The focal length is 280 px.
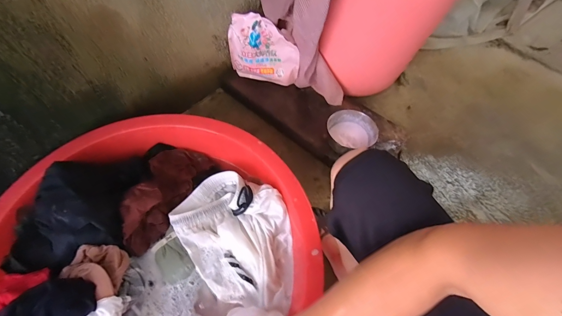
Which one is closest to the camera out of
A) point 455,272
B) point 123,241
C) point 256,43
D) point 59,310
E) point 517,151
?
point 455,272

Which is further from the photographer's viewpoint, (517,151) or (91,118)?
(517,151)

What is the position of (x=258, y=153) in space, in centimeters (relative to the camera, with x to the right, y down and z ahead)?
(-5.4, -1.0, 65.7)

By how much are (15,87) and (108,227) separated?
0.319 metres

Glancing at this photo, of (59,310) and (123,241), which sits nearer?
(59,310)

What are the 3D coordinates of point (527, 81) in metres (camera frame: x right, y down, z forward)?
(0.894, -0.276, 1.043)

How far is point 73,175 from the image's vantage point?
0.577 m

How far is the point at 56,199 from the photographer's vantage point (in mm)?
547

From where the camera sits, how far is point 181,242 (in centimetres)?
62.8

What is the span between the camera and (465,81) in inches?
41.81

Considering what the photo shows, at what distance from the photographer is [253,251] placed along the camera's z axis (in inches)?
23.62

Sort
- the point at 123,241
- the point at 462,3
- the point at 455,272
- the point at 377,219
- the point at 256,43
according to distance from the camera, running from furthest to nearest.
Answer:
the point at 462,3 → the point at 256,43 → the point at 123,241 → the point at 377,219 → the point at 455,272

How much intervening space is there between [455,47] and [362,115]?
0.584 metres

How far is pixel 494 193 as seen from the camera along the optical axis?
31.77 inches

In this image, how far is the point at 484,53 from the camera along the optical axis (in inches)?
43.91

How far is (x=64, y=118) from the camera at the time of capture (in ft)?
2.048

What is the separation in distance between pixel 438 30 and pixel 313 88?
0.541 meters

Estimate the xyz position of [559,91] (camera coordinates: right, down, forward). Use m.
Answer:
(0.986, -0.235, 1.019)

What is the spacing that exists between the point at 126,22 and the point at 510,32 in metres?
1.358

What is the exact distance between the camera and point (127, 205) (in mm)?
617

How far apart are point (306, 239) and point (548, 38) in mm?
1303

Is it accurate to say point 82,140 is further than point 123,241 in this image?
Yes

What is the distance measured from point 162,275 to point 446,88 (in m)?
1.089
